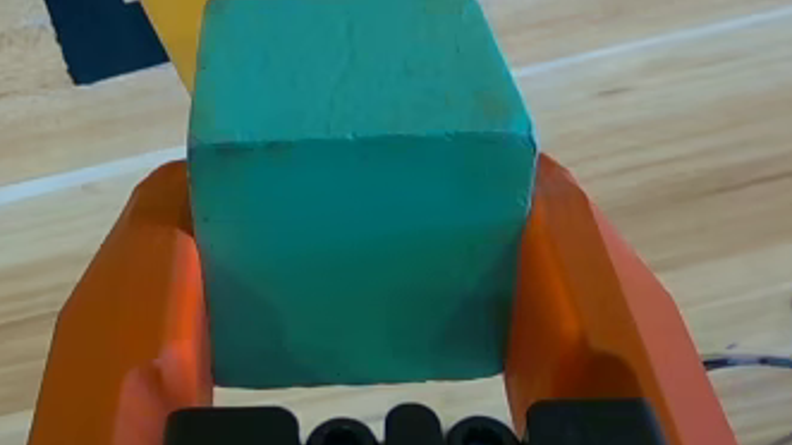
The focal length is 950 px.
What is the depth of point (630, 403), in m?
0.080
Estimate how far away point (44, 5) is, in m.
0.245
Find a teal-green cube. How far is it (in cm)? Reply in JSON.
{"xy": [364, 147], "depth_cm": 10.6}
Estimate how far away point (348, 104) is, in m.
0.111
